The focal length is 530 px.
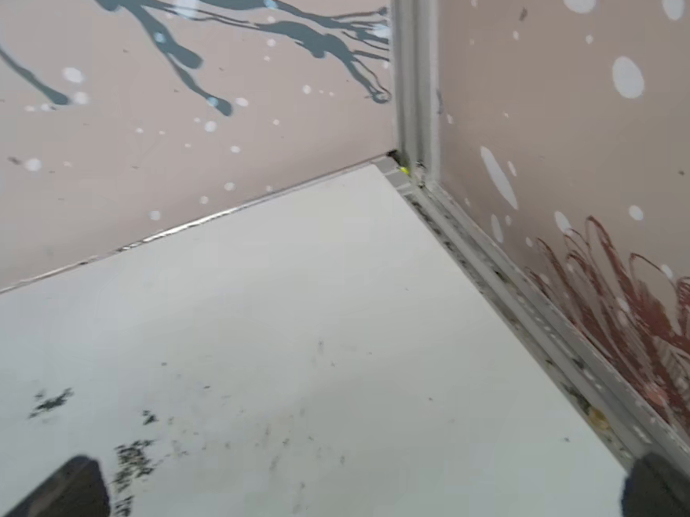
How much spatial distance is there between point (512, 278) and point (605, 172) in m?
0.189

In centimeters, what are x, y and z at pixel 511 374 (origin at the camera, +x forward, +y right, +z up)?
(39.3, 12.1, -7.6)

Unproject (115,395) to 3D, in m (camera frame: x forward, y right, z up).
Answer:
(0.419, -0.171, -0.092)

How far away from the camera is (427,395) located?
39.0 centimetres

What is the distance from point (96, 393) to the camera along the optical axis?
16.63 inches

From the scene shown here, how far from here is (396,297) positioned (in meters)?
0.454

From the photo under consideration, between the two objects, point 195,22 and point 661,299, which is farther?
point 195,22

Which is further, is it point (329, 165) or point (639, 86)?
point (329, 165)

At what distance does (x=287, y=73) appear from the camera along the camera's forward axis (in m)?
0.522

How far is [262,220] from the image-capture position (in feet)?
1.775

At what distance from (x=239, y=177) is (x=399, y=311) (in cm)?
23.9

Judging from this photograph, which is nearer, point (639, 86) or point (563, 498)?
point (639, 86)

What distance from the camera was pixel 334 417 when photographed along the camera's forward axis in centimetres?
38.7

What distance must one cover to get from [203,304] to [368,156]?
0.257m

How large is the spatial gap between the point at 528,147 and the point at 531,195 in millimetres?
43

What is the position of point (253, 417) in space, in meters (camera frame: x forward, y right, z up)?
(0.395, -0.064, -0.102)

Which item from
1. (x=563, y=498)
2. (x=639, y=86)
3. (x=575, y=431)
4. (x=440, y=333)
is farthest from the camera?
(x=440, y=333)

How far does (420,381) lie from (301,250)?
169 mm

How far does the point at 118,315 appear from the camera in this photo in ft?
1.550

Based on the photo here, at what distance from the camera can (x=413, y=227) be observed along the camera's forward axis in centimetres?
51.0

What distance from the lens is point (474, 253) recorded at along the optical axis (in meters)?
0.507

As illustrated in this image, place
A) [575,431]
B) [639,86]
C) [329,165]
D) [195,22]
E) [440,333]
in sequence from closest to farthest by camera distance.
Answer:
[639,86], [575,431], [440,333], [195,22], [329,165]

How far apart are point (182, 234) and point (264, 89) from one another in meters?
0.159
